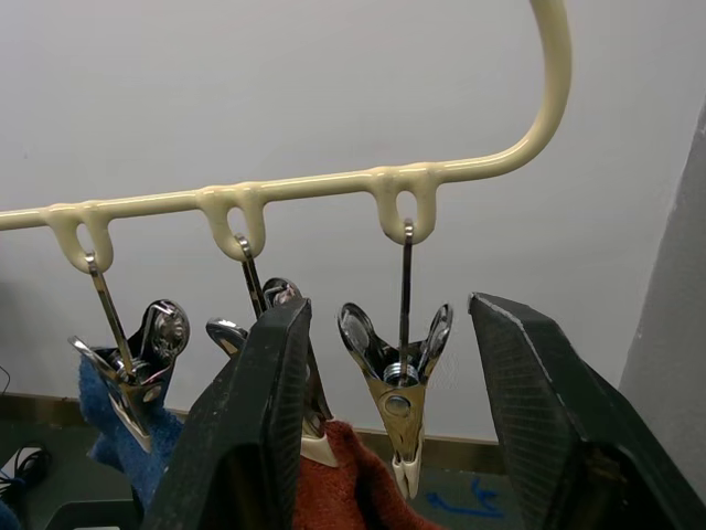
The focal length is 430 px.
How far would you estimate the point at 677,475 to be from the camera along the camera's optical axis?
0.057 meters

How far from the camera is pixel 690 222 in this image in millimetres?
652

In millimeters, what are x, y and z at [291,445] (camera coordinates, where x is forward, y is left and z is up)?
(74, 11, -31)

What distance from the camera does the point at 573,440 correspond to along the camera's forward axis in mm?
61

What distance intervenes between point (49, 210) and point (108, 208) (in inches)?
1.03

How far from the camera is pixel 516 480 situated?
3.09 inches

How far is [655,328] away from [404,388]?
78.1cm

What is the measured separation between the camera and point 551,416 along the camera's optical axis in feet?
0.217

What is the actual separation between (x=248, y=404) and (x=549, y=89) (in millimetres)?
112

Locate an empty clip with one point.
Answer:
[398,375]

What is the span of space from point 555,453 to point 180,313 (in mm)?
160

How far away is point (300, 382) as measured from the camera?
3.27 inches

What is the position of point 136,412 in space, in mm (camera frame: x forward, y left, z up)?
(181, 93, -63)

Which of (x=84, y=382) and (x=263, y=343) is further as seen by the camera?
(x=84, y=382)

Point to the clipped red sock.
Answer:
(342, 486)

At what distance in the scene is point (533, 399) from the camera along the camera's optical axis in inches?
2.82

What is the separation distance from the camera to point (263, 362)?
7.3 cm
